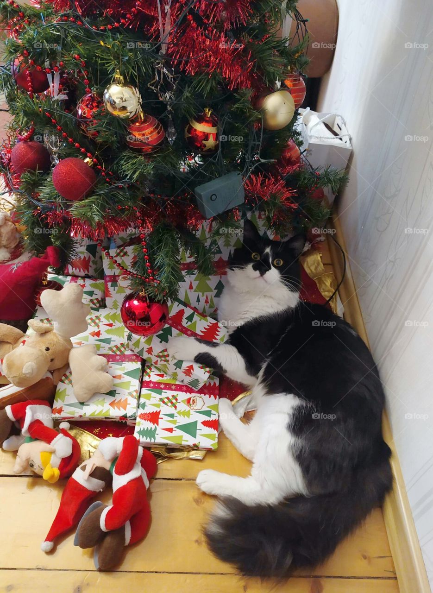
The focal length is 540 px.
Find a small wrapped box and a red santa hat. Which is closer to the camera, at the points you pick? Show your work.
Small wrapped box: pixel (173, 328), depth ≈ 103.6 cm
Red santa hat: pixel (72, 505), depth ≈ 86.2 cm
Compare the depths: 86.2 < 103.6
Closer to the camera: red santa hat
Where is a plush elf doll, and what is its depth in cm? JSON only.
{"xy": [122, 505], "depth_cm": 83.1}
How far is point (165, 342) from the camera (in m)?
1.019
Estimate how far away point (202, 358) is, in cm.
101.5
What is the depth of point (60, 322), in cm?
93.6
